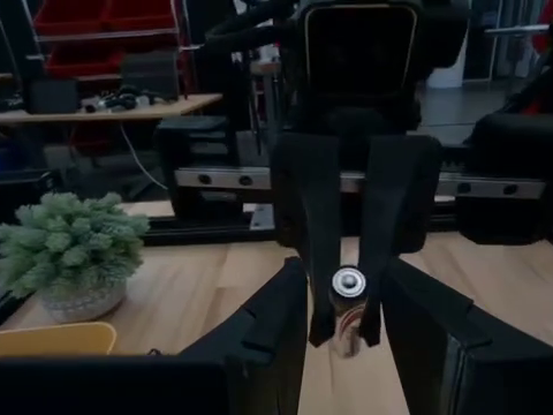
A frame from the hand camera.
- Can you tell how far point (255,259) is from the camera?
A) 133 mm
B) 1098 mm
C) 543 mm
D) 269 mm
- C
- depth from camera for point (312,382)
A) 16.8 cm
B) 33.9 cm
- B
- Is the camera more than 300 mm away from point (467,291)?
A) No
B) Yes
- B
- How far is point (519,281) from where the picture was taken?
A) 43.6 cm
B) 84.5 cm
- A
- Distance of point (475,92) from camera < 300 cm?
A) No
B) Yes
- A
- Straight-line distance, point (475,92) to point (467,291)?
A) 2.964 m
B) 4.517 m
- B
